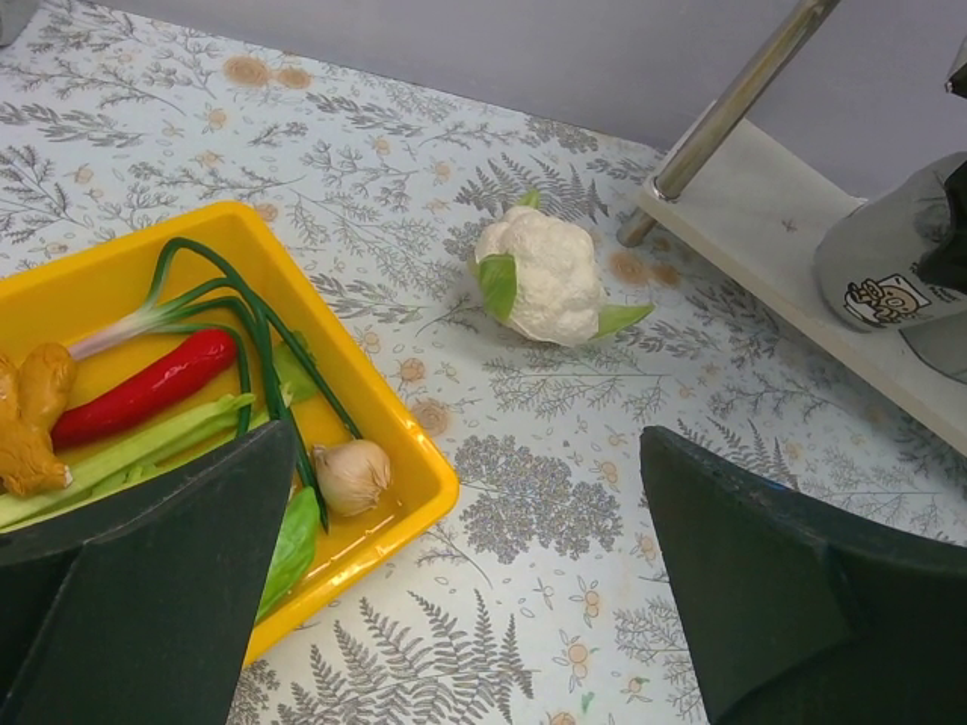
**Scanning the gripper left-to-right across the camera view, does it line up with the metal bar at (774, 53) after or before crossing where it is now?
1. after 2. before**
1.

**From the camera's view, to which side is the metal bar at (774, 53) displaced from the gripper, left or right?
1. left 2. right**
2.

